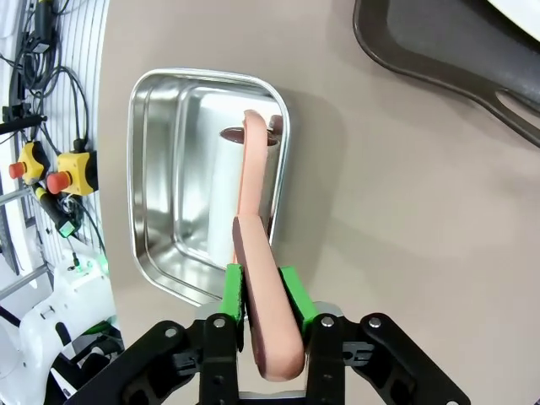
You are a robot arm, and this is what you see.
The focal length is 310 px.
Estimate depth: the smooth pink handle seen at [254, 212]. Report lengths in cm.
17.8 cm
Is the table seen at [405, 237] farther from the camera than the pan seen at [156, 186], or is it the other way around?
The pan
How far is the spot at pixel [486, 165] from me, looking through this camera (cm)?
17.9 cm
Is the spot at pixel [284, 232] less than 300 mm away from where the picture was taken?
Yes
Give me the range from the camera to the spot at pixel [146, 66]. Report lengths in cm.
25.5 cm
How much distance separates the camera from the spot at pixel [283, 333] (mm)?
104 mm
